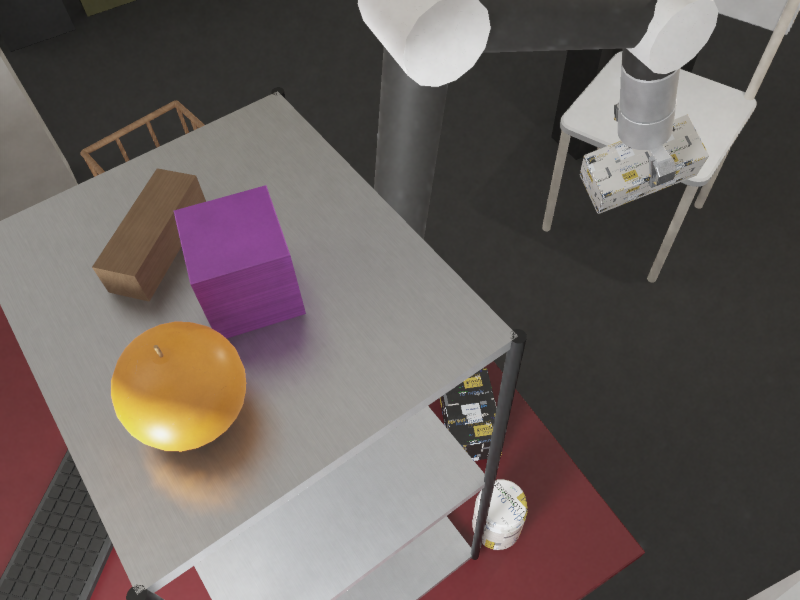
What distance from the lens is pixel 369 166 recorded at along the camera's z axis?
2.54m

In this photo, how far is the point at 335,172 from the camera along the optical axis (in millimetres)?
579

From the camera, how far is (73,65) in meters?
2.95

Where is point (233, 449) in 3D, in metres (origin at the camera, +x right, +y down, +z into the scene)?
(-0.106, 0.095, 0.441)

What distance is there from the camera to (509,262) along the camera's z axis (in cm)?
226.4

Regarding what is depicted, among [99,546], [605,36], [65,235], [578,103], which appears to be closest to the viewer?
[65,235]

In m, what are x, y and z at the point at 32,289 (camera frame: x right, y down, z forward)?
(-0.277, -0.008, 0.520)

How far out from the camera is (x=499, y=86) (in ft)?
9.09

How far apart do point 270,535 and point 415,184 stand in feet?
1.35

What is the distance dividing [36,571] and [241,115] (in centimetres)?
72.1

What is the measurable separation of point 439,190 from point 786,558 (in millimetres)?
1513

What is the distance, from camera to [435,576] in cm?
92.9

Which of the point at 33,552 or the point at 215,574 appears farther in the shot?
the point at 33,552

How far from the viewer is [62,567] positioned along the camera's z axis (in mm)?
948

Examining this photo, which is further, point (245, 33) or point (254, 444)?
point (245, 33)

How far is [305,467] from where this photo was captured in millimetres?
432

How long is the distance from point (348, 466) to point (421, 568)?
293mm
